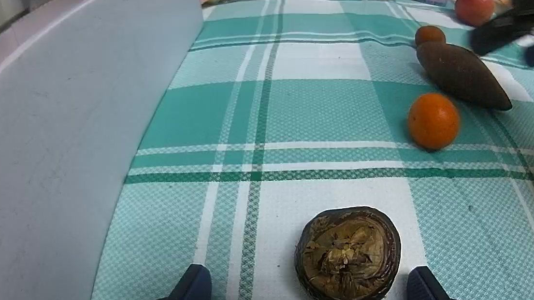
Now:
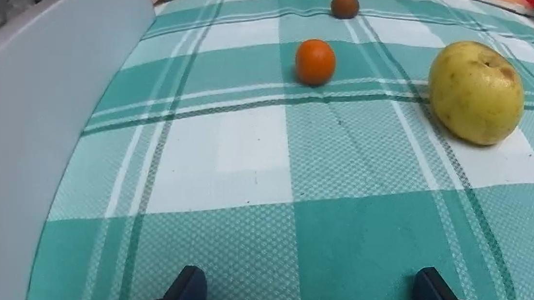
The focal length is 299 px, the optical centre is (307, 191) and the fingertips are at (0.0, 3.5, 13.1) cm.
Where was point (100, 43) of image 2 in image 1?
[147, 54]
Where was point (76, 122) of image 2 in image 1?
[118, 164]
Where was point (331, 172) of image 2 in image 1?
[472, 279]
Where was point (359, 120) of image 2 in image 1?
[487, 205]
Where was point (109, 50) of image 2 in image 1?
[157, 63]
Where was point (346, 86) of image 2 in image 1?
[464, 154]
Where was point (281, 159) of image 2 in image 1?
[418, 258]
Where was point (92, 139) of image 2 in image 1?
[142, 191]
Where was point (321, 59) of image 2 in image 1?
[445, 122]
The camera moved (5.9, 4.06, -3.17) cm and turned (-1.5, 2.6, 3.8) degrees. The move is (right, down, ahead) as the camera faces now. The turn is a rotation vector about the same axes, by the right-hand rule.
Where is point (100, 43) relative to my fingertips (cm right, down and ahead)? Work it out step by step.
Same point in image 1: (147, 54)
Lens distortion: too large to triangulate
Depth ≈ 19.6 cm
Right of the camera ≈ -18.5 cm
Down from the camera ≈ -13.4 cm
From the fingertips = (right, down, depth) - fingertips = (-18.5, -13.4, 19.6) - (0.0, 3.5, 13.1) = (-18.5, -16.9, 6.5) cm
Between the fingers? no
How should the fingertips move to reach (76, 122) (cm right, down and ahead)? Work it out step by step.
Same point in image 1: (118, 164)
Lens distortion: too large to triangulate
Depth ≈ 17.0 cm
Right of the camera ≈ -17.3 cm
Down from the camera ≈ -5.2 cm
From the fingertips = (right, down, depth) - fingertips = (-17.3, -5.2, 17.0) - (0.0, 3.5, 13.1) = (-17.3, -8.7, 3.9) cm
Between the fingers? no
